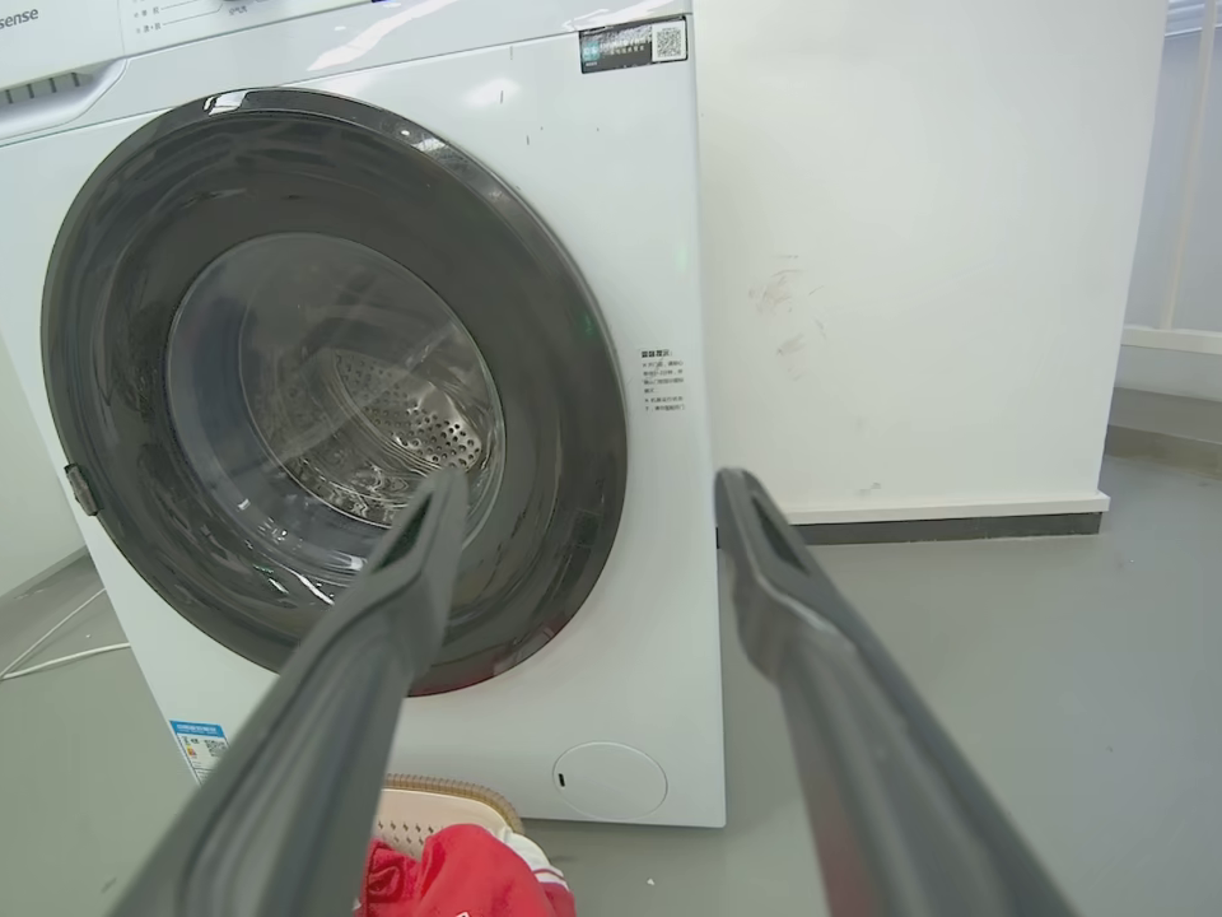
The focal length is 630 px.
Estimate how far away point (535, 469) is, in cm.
46.8
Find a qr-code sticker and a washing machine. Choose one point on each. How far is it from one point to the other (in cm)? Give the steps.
Qr-code sticker: at (634, 42), depth ≈ 38.1 cm
Washing machine: at (648, 611), depth ≈ 53.4 cm
Offset across the image ≈ 38.7 cm
Depth offset = 53.4 - 38.1 = 15.3 cm
Distance = √(offset across the image² + depth offset²) = √(38.7² + 15.3²) = 41.6 cm
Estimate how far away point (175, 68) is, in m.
0.432
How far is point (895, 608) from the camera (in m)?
0.957
